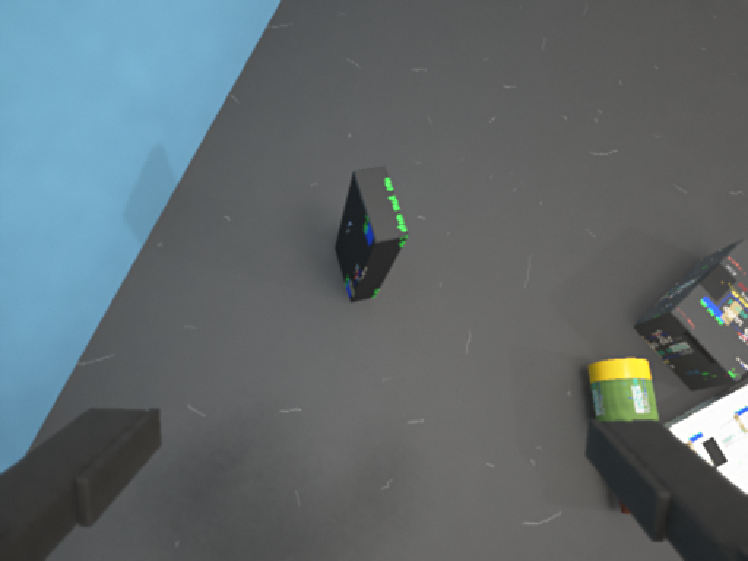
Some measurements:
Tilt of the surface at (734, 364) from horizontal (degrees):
1
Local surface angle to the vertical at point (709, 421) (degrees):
90
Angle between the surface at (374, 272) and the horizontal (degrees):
90
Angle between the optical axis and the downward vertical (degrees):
22
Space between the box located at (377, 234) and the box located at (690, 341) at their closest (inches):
9.5
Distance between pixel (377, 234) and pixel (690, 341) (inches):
11.5
